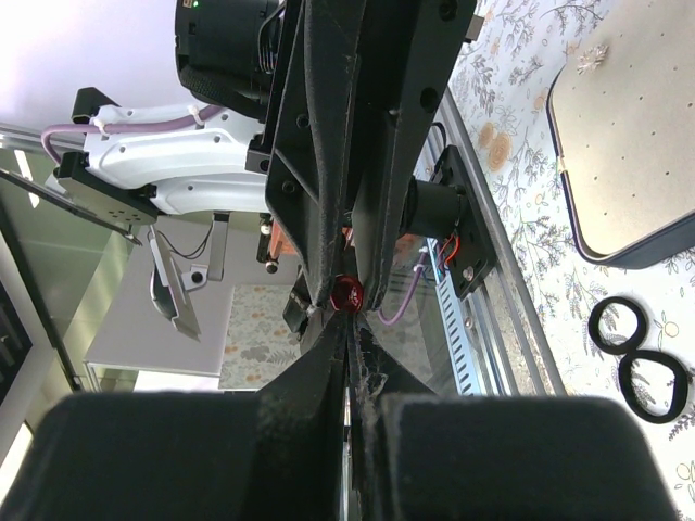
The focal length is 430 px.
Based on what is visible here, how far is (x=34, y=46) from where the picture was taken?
24.78 inches

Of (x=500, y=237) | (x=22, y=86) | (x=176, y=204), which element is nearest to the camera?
(x=500, y=237)

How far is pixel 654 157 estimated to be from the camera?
22.2 cm

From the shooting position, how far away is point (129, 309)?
2.325m

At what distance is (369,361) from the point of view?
0.096 m

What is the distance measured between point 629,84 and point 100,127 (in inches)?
15.46

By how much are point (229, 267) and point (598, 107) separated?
2560 mm

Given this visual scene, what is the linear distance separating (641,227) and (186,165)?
1.098ft

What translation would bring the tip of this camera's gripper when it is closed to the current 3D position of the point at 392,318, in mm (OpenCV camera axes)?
(63, 63, 500)

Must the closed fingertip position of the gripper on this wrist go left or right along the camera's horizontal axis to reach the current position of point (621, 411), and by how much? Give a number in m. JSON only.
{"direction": "right", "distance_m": 0.023}

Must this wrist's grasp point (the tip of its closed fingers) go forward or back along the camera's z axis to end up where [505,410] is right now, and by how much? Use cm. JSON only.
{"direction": "back", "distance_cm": 11.6}

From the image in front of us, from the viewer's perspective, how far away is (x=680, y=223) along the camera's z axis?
0.207m

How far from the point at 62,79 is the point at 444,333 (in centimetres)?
70.5

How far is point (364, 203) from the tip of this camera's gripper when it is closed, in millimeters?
45

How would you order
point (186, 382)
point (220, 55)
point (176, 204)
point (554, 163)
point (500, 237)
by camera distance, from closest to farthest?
point (220, 55)
point (554, 163)
point (500, 237)
point (176, 204)
point (186, 382)

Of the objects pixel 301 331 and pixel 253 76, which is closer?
pixel 253 76

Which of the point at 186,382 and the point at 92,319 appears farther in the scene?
the point at 92,319

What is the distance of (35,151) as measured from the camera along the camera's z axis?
29.46 inches

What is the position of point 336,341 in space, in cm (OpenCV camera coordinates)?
(-0.4, 2.0, 11.1)

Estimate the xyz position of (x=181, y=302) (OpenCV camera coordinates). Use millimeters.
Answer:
(-292, 64, 730)

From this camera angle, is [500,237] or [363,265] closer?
[363,265]

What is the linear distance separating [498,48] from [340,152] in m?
0.427

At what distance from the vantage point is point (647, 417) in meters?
0.235

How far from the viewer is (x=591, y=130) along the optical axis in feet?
0.884

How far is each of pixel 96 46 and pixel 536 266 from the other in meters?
0.691

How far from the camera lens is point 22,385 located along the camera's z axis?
3569mm

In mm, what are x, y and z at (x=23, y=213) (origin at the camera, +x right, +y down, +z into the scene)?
(-2300, -366, 2944)
